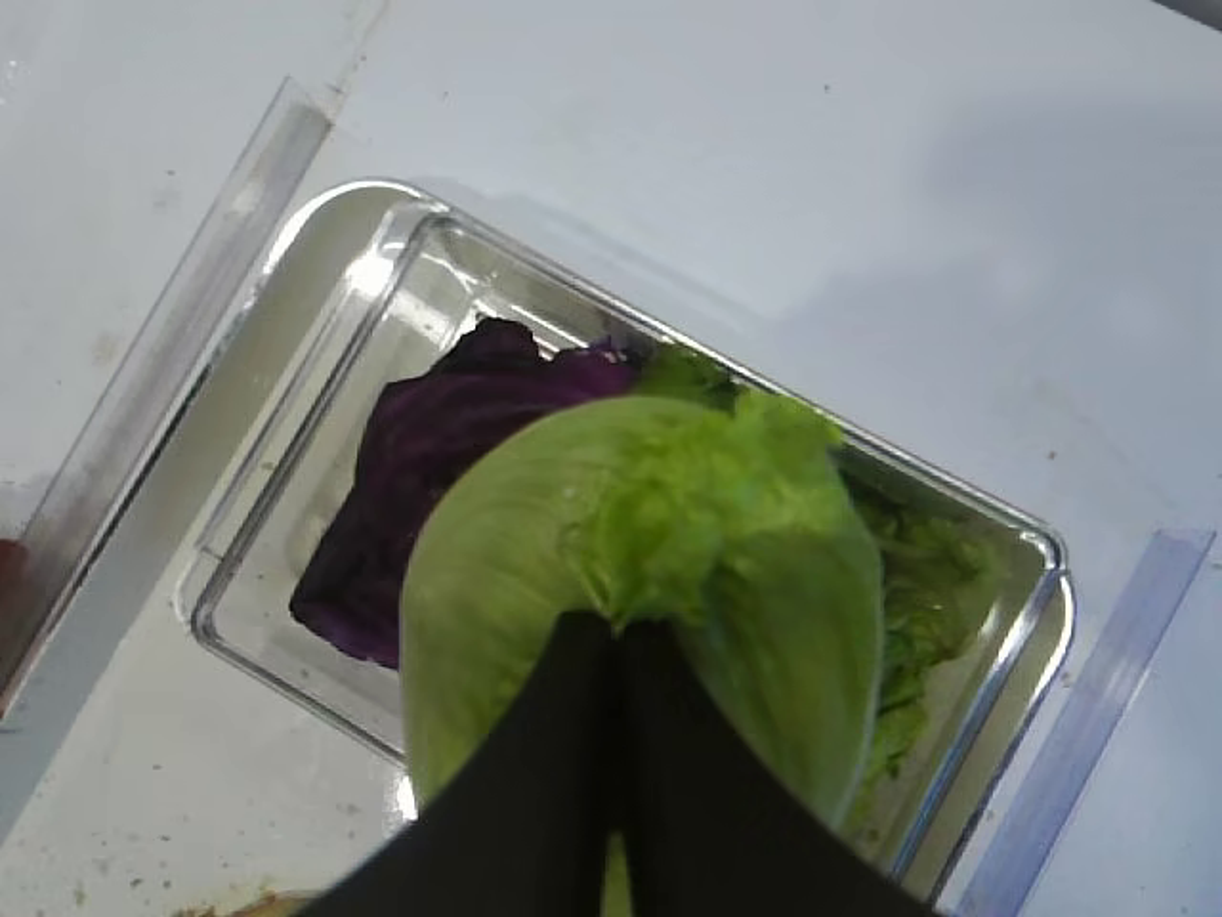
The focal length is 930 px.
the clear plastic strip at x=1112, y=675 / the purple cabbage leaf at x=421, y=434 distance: 8.4 inches.
